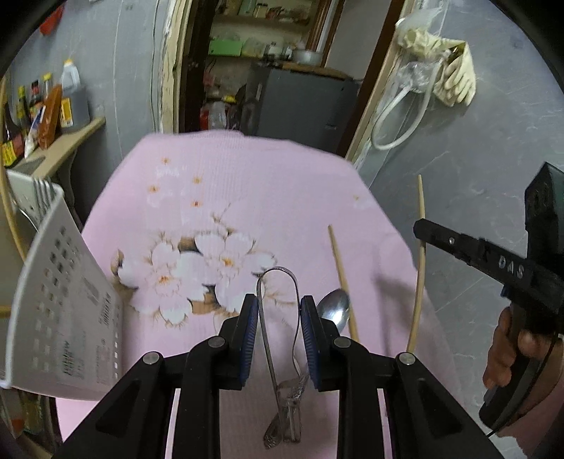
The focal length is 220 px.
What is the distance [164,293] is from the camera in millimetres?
191

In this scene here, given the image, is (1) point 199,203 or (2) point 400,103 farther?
(2) point 400,103

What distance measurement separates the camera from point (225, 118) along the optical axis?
1.333 metres

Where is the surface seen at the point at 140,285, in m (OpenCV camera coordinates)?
(-0.142, 0.041, 0.189)

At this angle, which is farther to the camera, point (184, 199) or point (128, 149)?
point (128, 149)

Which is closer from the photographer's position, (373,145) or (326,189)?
(326,189)

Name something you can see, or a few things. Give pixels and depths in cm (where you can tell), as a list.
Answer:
- hanging hose [422,113]: 49.5 cm
- white perforated utensil holder [67,304]
- spoon [335,311]: 20.2 cm

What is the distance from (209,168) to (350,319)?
289mm

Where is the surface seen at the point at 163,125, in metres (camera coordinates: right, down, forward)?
(-0.372, -0.390, 0.550)

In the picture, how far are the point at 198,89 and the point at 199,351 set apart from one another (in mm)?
1496

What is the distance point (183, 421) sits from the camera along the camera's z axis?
0.131 feet

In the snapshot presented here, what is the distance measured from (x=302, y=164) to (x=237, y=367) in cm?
37.9

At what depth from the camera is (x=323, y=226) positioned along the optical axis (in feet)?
0.988

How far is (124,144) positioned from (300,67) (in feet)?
2.756

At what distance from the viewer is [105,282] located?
0.138 m

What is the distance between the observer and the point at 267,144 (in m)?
0.391

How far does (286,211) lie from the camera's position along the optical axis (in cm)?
30.0

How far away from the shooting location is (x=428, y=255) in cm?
60.7
